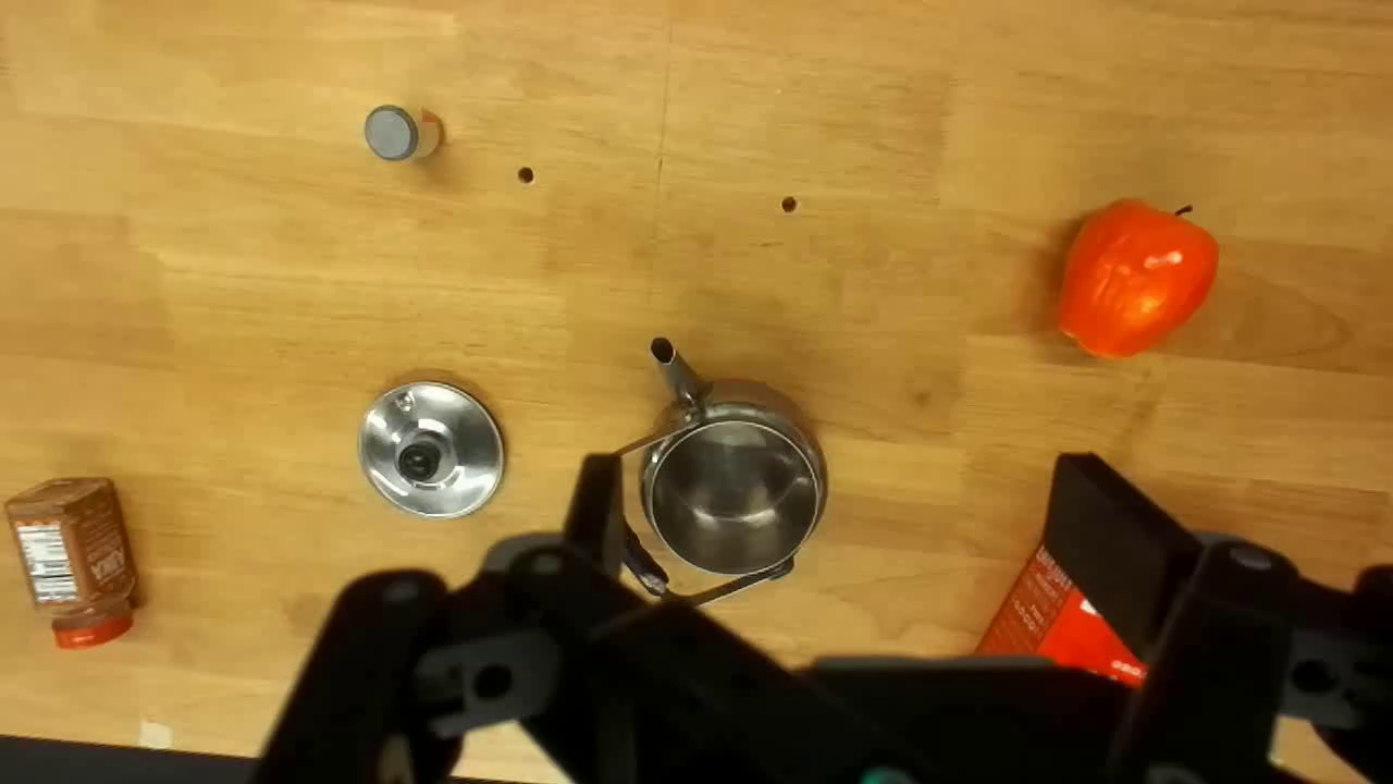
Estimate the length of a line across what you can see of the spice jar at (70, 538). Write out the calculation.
Actual size ≈ 11.3 cm
Edges: (55, 479), (97, 644)
Size in the image = √((97 - 55)² + (644 - 479)²) = 170 px
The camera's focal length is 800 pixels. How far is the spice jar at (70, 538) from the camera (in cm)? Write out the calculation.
Distance from the camera = focal length · actual size / size in the image = 800 · 11.3 / 170 = 53.2 cm
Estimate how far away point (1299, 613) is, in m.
0.107
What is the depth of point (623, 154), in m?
0.476
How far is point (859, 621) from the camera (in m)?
0.564
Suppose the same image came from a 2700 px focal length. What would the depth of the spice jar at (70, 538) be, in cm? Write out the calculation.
Distance from the camera = focal length · actual size / size in the image = 2700 · 11.3 / 170 = 179.5 cm
